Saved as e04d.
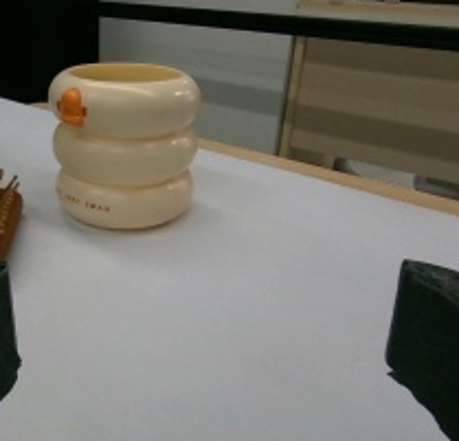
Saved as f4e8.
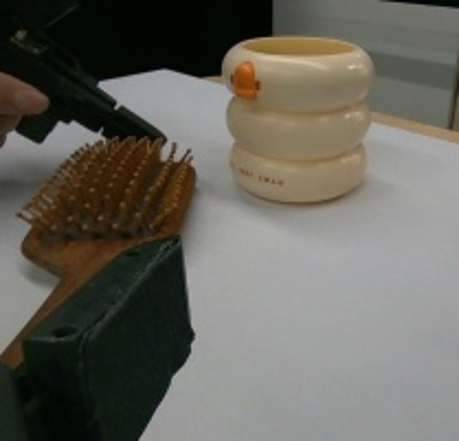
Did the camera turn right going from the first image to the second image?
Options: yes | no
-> no
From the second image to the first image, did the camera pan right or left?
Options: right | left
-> right
